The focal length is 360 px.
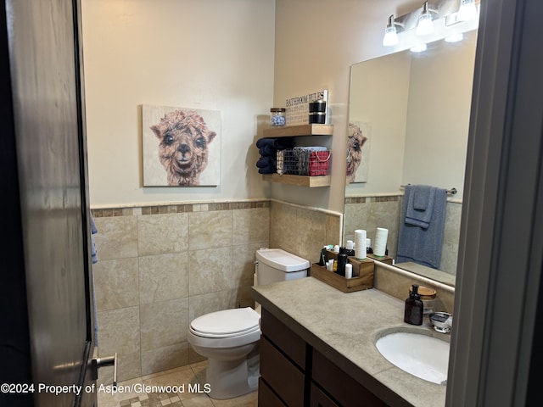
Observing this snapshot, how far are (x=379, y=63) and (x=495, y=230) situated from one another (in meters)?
1.59

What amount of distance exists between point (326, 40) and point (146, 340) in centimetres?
234

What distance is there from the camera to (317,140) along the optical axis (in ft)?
7.76

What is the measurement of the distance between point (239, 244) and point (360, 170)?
1.20 meters

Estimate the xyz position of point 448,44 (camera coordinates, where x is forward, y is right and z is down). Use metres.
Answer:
(1.53, 0.75, -0.67)

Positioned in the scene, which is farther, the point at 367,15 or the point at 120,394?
the point at 120,394

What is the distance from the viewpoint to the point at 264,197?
290 centimetres

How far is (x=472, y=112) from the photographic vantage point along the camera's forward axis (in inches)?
21.1

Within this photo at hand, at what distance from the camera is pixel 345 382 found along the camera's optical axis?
1.28 meters

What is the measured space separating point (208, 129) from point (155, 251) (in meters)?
0.94

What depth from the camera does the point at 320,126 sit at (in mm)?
2189

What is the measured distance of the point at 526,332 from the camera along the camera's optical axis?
0.48 meters

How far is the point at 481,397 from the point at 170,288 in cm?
234

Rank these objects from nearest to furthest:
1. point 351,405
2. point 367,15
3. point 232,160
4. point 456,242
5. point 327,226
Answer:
1. point 351,405
2. point 456,242
3. point 367,15
4. point 327,226
5. point 232,160

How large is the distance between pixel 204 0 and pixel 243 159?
3.70 feet

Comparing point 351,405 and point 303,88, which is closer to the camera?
point 351,405

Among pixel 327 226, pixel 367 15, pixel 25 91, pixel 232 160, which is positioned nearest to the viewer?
pixel 25 91

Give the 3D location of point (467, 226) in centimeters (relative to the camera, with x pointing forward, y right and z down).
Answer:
(54, 29, 3)

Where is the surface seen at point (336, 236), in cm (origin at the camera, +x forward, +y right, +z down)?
(220, 40, 20)

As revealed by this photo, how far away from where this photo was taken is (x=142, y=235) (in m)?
2.46

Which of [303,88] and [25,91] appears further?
[303,88]

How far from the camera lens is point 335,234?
7.26 ft

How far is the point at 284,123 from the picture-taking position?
8.30 ft
